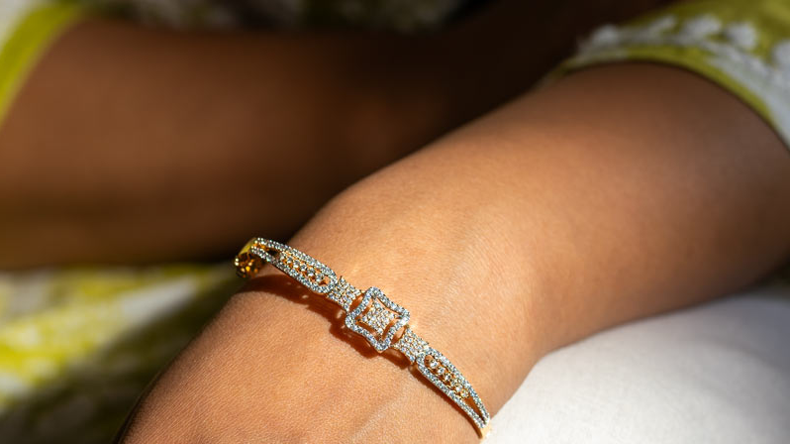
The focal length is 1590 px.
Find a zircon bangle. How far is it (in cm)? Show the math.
Pixel: (368, 319)
Endpoints: (254, 238), (487, 411)
Size in the image = sqrt((487 - 254)**2 + (411 - 238)**2) = 290 px
True size ~ 5.8 cm
Distance = focal length * true size / size in the image = 1590 * 5.8 / 290 = 31.8 cm
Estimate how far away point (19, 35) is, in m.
0.459
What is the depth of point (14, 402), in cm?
46.2
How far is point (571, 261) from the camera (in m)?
0.344
